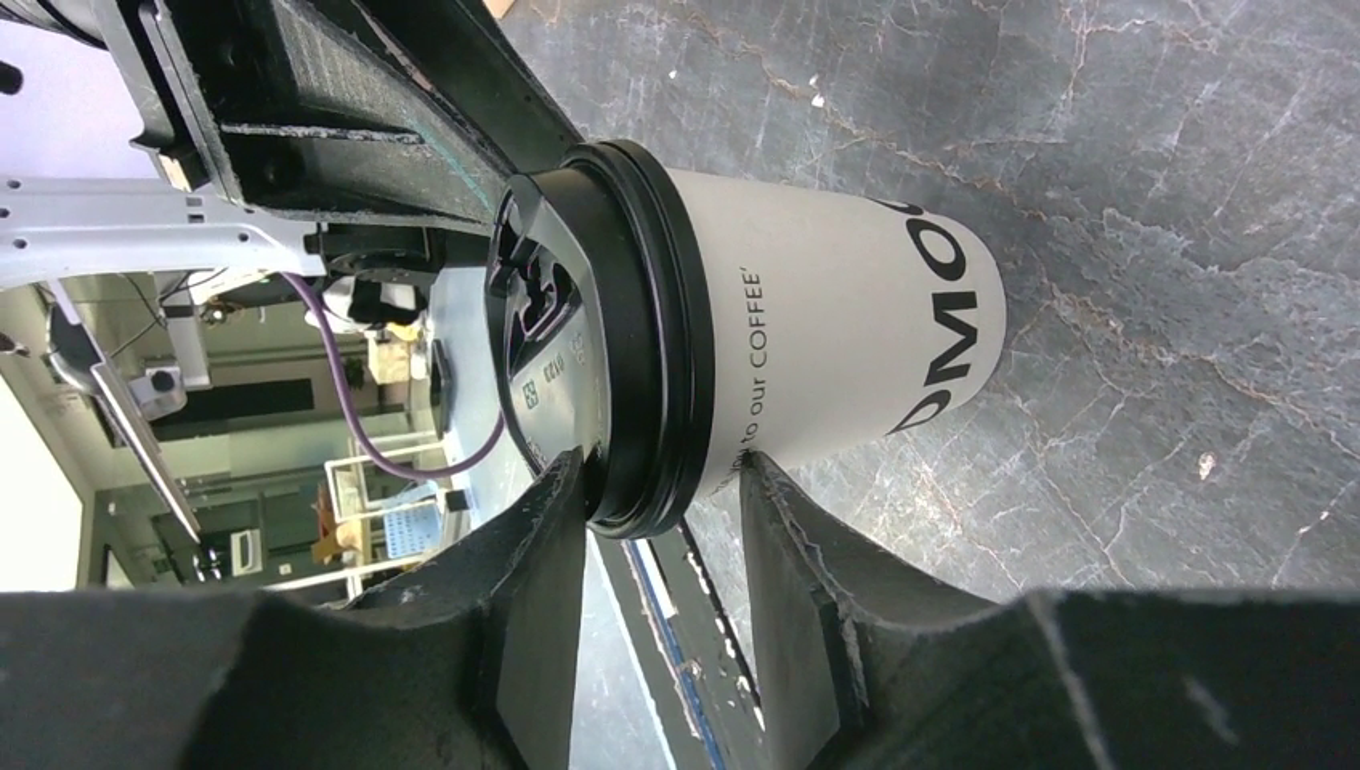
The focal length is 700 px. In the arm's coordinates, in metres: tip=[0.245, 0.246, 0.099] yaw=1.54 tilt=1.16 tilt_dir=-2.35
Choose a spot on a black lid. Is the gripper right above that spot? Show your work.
Black lid: pixel (597, 295)
Going straight down, the gripper lands at: (919, 418)
Offset right in the picture ≈ 0.008 m (measured in the arm's xy plane; from this camera angle, the point appears left of the landing spot)
Offset up in the picture ≈ 0.038 m
Picture right, in the arm's axes = (cos(yaw), sin(yaw)) = (cos(1.54), sin(1.54)) = (0.031, 1.000)
Picture up, in the arm's axes = (-sin(yaw), cos(yaw)) = (-1.000, 0.031)
Move = offset right * picture right + offset up * picture up = 0.008 * (0.031, 1.000) + 0.038 * (-1.000, 0.031) = (-0.038, 0.009) m
Target = tip + move = (0.245, 0.246) + (-0.038, 0.009) = (0.207, 0.255) m
Distance to move = sqrt((-0.038)^2 + 0.009^2) = 0.039 m
Lined up (within 0.02 m)? 0.039 >= 0.02, so no
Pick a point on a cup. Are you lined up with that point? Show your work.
Cup: pixel (733, 316)
Going straight down, the gripper lands at: (919, 418)
Offset right in the picture ≈ 0.015 m (measured in the arm's xy plane; from this camera angle, the point appears left of the landing spot)
Offset up in the picture ≈ 0.033 m
Picture right, in the arm's axes = (cos(yaw), sin(yaw)) = (cos(1.54), sin(1.54)) = (0.031, 1.000)
Picture up, in the arm's axes = (-sin(yaw), cos(yaw)) = (-1.000, 0.031)
Move = offset right * picture right + offset up * picture up = 0.015 * (0.031, 1.000) + 0.033 * (-1.000, 0.031) = (-0.033, 0.016) m
Target = tip + move = (0.245, 0.246) + (-0.033, 0.016) = (0.212, 0.262) m
Distance to move = sqrt((-0.033)^2 + 0.016^2) = 0.037 m
Lined up (within 0.02 m)? 0.037 >= 0.02, so no
